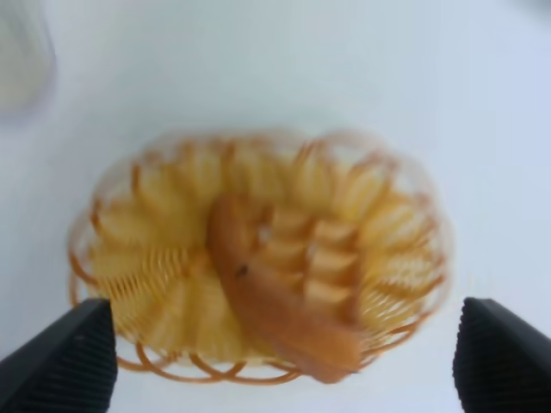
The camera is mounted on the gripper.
If I'm looking through this camera, how far away is pixel (455, 310)?
a) 222 mm b) 317 mm
b
If I'm looking through this camera, how far away is pixel (517, 354)?
a) 190 mm b) 95 mm c) 48 mm
b
If I'm looking through this camera, how far away is pixel (67, 397)?
a) 94 mm b) 62 mm
a
If I'm looking through this camera, how far away is pixel (48, 347)?
a) 132 mm b) 93 mm c) 65 mm
b
If I'm looking through this camera, how far away is pixel (499, 325)?
a) 103 mm b) 477 mm c) 222 mm
a
If I'm looking through this camera, how far away is pixel (185, 39)?
a) 336 mm b) 548 mm
a
What's the z-distance of pixel (41, 124) from the camera?
a) 316 mm b) 178 mm
a
